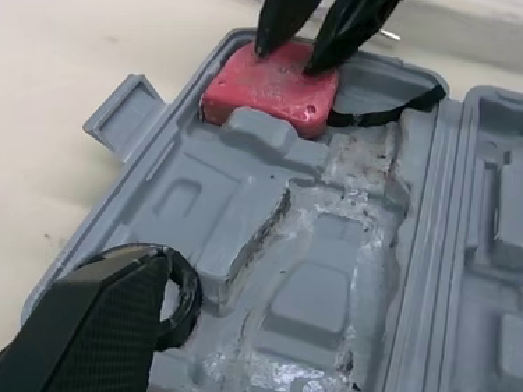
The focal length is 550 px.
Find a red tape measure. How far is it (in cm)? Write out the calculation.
Location: (274, 92)
Edges: (217, 76), (335, 94)
Span in pixels = sqrt((335 - 217)^2 + (94 - 76)^2) = 119 px
True span: about 5.7 cm
Distance from the camera = focal length * true span / span in pixels = 550 * 5.7 / 119 = 26.3 cm
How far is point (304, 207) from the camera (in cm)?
22.8
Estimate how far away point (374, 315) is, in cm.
19.8
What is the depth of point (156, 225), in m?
0.209
